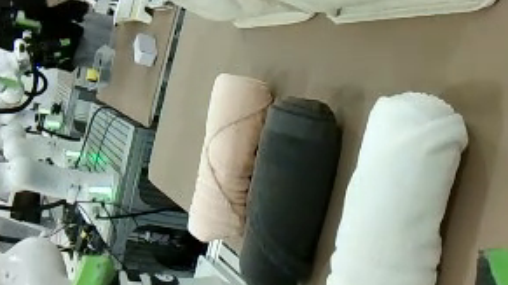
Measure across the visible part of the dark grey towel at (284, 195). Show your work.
Physical span ≈ 8.1 cm
Opposite edges: (249, 188), (326, 205)
Span in the image = sqrt((326 - 249)^2 + (205 - 188)^2) = 79 px
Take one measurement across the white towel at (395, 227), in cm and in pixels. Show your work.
Physical span ≈ 7.7 cm
Opposite edges: (343, 215), (438, 237)
Span in the image = sqrt((438 - 343)^2 + (237 - 215)^2) = 98 px
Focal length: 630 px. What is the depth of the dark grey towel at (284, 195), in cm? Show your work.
Distance from the camera = focal length * physical span / span in the image = 630 * 8.1 / 79 = 64.6 cm
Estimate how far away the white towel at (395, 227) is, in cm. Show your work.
Distance from the camera = focal length * physical span / span in the image = 630 * 7.7 / 98 = 49.5 cm
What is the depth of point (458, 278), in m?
0.482
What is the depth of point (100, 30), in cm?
286.7
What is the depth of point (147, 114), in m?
2.050
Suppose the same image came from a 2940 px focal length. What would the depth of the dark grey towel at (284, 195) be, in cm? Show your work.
Distance from the camera = focal length * physical span / span in the image = 2940 * 8.1 / 79 = 301.4 cm
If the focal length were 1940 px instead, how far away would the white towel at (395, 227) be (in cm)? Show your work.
Distance from the camera = focal length * physical span / span in the image = 1940 * 7.7 / 98 = 152.4 cm
